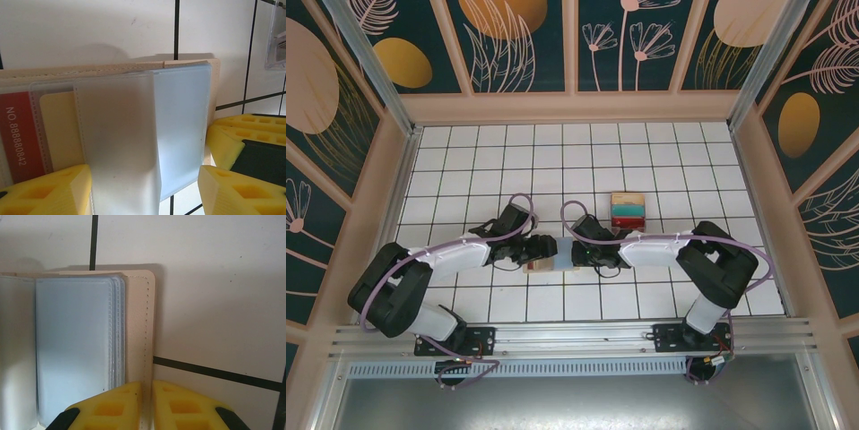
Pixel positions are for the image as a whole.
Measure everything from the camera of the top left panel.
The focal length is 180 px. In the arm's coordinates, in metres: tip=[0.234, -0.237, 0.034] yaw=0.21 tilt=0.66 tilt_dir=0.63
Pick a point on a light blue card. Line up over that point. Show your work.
Light blue card: at (183, 129)
Spot straight below the gripper: (135, 166)
Error right in the image ~ 0.045 m
Error up in the image ~ 0.011 m
Image right, in the arm's axes = (cos(yaw), sin(yaw)) = (cos(0.21), sin(0.21)) = (0.978, 0.208)
Image up, in the arm's axes = (-sin(yaw), cos(yaw)) = (-0.208, 0.978)
Move = error right * image right + error up * image up = 0.045 * (0.978, 0.208) + 0.011 * (-0.208, 0.978) = (0.042, 0.020) m
New position = tip + move = (0.234, -0.237) + (0.042, 0.020) = (0.276, -0.217) m
Distance to move = sqrt(0.042**2 + 0.020**2) = 0.047 m
Lined up already (within 0.02 m)? 0.047 >= 0.02, so no
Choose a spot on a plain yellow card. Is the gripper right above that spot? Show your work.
Plain yellow card: at (60, 129)
Spot straight below the gripper: (135, 166)
Error right in the image ~ -0.035 m
Error up in the image ~ 0.026 m
Image right, in the arm's axes = (cos(yaw), sin(yaw)) = (cos(0.21), sin(0.21)) = (0.978, 0.208)
Image up, in the arm's axes = (-sin(yaw), cos(yaw)) = (-0.208, 0.978)
Move = error right * image right + error up * image up = -0.035 * (0.978, 0.208) + 0.026 * (-0.208, 0.978) = (-0.040, 0.018) m
New position = tip + move = (0.234, -0.237) + (-0.040, 0.018) = (0.194, -0.219) m
Distance to move = sqrt((-0.040)**2 + 0.018**2) = 0.044 m
Lined up (within 0.02 m)? 0.044 >= 0.02, so no
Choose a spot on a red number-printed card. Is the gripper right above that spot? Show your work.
Red number-printed card: at (18, 134)
Spot straight below the gripper: (135, 166)
Error right in the image ~ -0.053 m
Error up in the image ~ 0.027 m
Image right, in the arm's axes = (cos(yaw), sin(yaw)) = (cos(0.21), sin(0.21)) = (0.978, 0.208)
Image up, in the arm's axes = (-sin(yaw), cos(yaw)) = (-0.208, 0.978)
Move = error right * image right + error up * image up = -0.053 * (0.978, 0.208) + 0.027 * (-0.208, 0.978) = (-0.057, 0.015) m
New position = tip + move = (0.234, -0.237) + (-0.057, 0.015) = (0.177, -0.222) m
Distance to move = sqrt((-0.057)**2 + 0.015**2) = 0.059 m
Lined up (within 0.02 m)? 0.059 >= 0.02, so no
